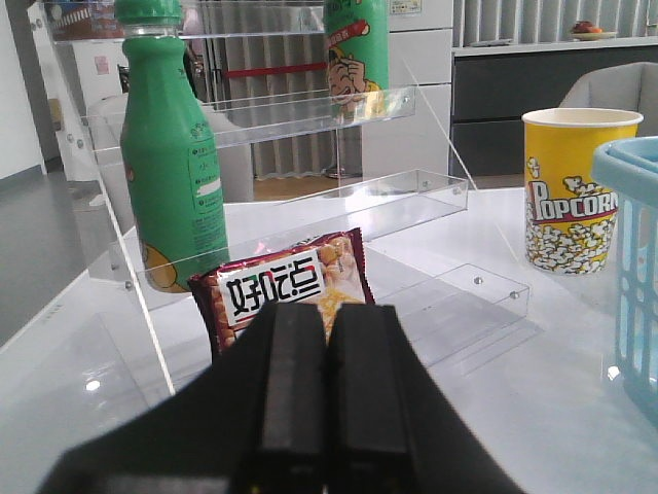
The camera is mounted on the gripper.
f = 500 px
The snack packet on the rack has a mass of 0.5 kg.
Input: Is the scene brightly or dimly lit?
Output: The scene is brightly lit.
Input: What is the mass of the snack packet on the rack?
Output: 0.5 kg
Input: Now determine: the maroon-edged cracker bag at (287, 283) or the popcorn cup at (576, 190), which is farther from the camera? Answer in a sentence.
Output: As for the maroon-edged cracker bag at (287, 283) and the popcorn cup at (576, 190), the farther away is the popcorn cup.
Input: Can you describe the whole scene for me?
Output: A clear tiered rack stands on a white tabletop, holding green bottles and a snack packet. A popcorn cup and part of a light blue container are on the right, with cabinets and other furniture in the background. Dark gripper fingers reach in from the bottom of the view.
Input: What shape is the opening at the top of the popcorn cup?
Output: The opening is round.
